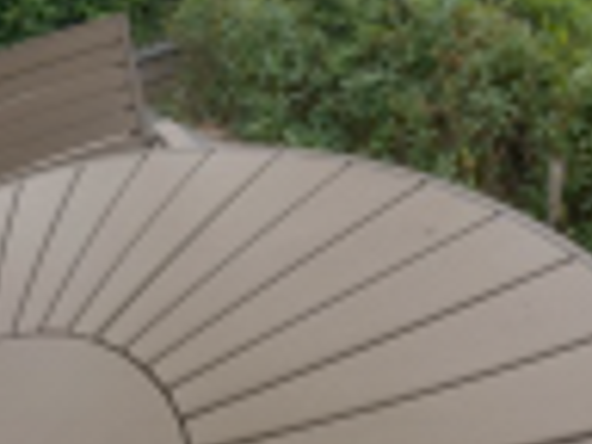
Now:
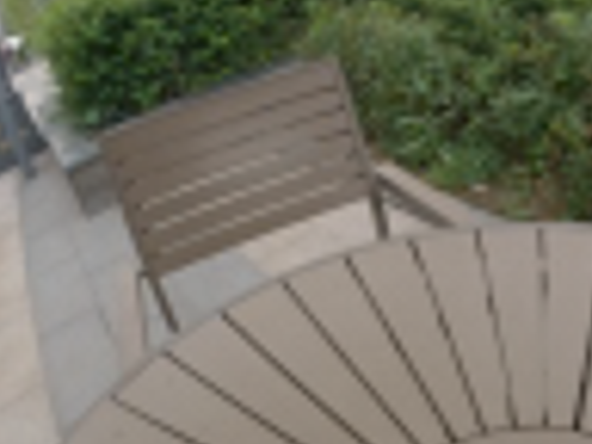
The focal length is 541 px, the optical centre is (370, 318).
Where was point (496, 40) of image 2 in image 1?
[359, 22]
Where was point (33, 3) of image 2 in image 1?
out of view
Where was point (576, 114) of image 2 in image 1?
[421, 93]
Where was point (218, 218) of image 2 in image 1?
out of view
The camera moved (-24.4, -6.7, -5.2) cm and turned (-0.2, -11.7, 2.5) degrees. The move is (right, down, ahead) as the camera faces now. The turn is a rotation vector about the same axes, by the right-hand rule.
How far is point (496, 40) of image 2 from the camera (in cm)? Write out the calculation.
In image 1: (359, 22)
Lens distortion: too large to triangulate
Estimated depth ≈ 222.2 cm
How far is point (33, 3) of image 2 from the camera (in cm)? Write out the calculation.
In image 1: out of view, so can't triangulate
Estimated depth ≈ 354.7 cm
